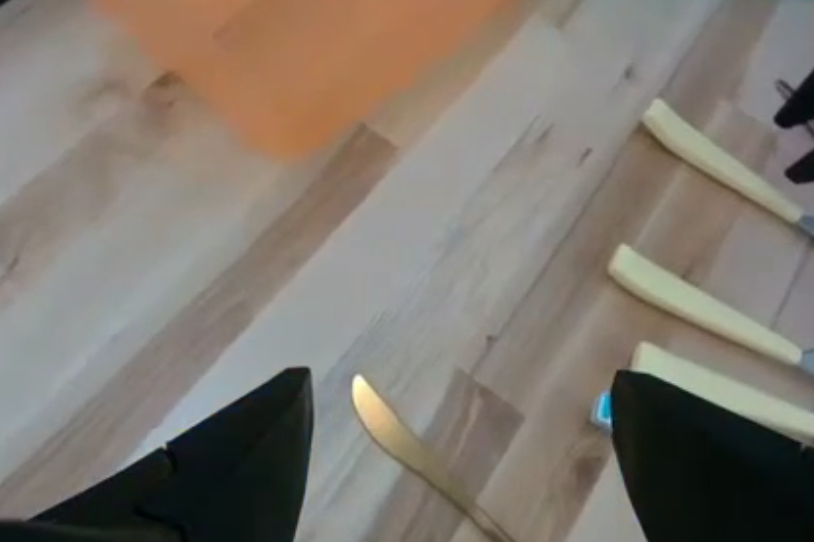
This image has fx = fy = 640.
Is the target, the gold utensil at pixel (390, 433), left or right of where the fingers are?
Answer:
left
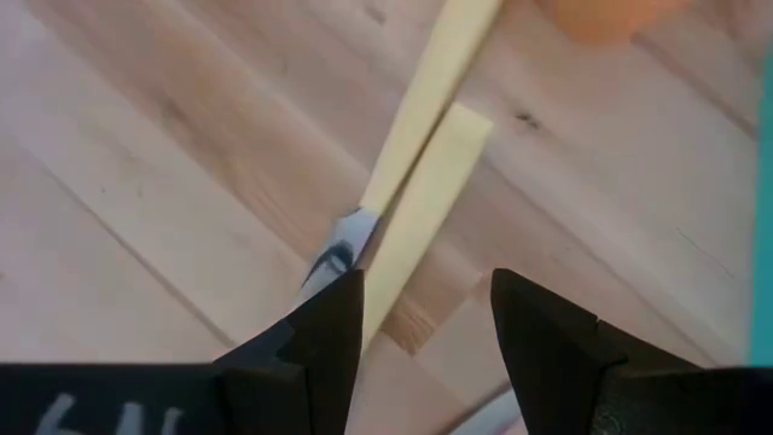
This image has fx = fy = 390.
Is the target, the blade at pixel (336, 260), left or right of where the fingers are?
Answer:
left
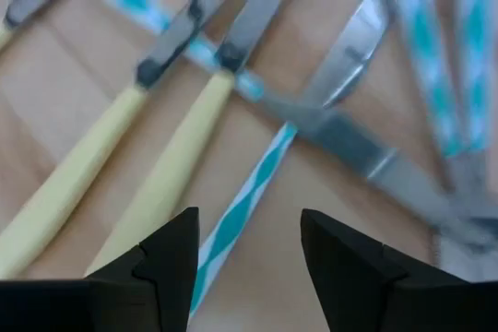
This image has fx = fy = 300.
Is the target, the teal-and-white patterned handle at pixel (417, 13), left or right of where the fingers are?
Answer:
right
